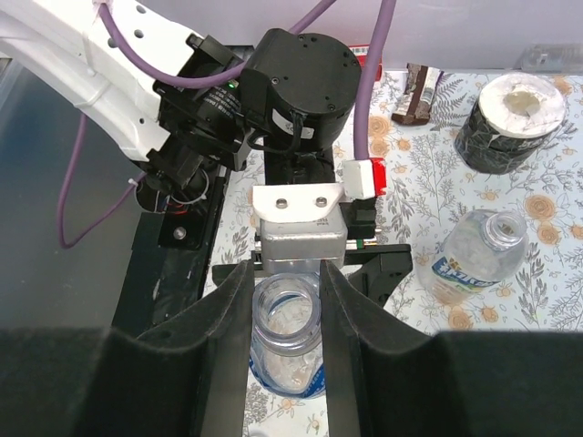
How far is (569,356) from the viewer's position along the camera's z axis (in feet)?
0.107

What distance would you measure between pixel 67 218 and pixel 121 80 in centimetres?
41.7

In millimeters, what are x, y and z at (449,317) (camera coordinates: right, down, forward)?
(204, 122, 459)

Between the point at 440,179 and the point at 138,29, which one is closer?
the point at 138,29

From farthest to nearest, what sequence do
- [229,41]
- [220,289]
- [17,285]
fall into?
[229,41], [17,285], [220,289]

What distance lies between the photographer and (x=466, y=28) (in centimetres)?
58.2

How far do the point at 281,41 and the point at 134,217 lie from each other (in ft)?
1.480

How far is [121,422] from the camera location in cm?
3.9

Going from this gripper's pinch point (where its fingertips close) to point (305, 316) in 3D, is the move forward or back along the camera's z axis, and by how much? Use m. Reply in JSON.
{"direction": "forward", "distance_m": 0.019}

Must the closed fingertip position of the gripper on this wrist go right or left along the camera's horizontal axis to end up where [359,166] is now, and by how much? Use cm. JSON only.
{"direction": "right", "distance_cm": 3.3}

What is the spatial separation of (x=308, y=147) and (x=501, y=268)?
21.9 centimetres

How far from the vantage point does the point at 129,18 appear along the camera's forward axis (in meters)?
0.250

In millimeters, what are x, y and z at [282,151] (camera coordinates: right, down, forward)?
(-6, -50, 255)

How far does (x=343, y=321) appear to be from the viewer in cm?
8.4

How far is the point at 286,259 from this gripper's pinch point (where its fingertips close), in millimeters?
25

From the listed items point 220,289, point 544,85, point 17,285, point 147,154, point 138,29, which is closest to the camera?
point 220,289

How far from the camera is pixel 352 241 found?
201mm

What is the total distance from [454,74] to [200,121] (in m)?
0.516

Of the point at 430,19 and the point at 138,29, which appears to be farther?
the point at 430,19

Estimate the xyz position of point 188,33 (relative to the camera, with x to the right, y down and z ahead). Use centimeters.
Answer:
(-7.9, -14.4, 27.0)

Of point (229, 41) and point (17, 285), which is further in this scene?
point (229, 41)

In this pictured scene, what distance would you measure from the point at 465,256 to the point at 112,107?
0.391 metres

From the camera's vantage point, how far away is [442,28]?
0.587 meters

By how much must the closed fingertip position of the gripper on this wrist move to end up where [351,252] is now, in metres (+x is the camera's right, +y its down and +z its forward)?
(0.035, -0.002, 0.055)

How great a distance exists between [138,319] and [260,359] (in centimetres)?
40.4

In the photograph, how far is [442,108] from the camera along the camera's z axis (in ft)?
1.907

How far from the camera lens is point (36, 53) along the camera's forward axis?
0.317 meters
